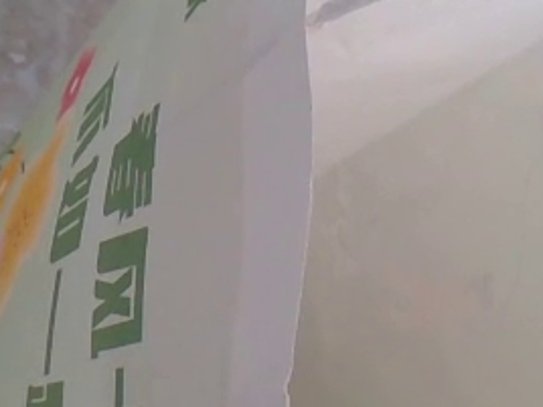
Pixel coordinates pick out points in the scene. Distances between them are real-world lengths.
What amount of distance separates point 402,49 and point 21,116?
0.220m

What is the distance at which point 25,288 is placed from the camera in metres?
0.181

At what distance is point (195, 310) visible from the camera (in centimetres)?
9.9

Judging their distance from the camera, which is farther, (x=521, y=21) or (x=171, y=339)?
(x=521, y=21)

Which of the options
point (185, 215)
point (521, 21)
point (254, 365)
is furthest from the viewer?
point (521, 21)

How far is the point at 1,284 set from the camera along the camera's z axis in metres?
0.206

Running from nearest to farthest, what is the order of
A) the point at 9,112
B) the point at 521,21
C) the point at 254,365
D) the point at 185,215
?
the point at 254,365, the point at 185,215, the point at 521,21, the point at 9,112

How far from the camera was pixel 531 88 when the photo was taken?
22.0cm

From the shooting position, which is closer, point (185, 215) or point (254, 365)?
point (254, 365)

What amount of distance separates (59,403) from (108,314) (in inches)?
0.90

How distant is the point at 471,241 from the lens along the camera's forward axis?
233 mm

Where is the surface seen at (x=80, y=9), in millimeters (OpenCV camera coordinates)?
(-100, -101, 417)

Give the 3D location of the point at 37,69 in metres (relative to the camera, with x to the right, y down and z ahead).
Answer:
(-0.115, -0.065, 0.388)

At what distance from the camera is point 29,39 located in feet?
1.287

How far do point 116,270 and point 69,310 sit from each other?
0.023 m

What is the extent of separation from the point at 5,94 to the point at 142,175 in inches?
10.62

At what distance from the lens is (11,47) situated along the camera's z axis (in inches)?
15.13

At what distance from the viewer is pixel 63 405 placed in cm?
13.5

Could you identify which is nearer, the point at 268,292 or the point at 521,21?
the point at 268,292

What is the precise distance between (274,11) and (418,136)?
5.81 inches

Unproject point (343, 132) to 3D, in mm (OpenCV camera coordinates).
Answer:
(21, -21, 247)

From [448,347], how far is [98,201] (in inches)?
5.05

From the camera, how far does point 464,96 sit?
0.232m
